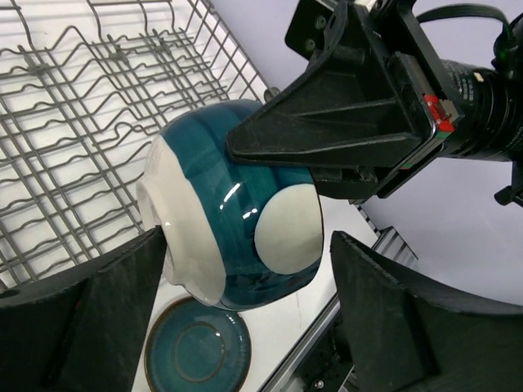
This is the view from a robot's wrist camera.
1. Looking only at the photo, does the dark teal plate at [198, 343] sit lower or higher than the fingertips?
lower
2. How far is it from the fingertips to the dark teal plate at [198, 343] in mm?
around 323 millimetres
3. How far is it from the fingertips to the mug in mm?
around 22 millimetres
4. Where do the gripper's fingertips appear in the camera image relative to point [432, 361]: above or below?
above
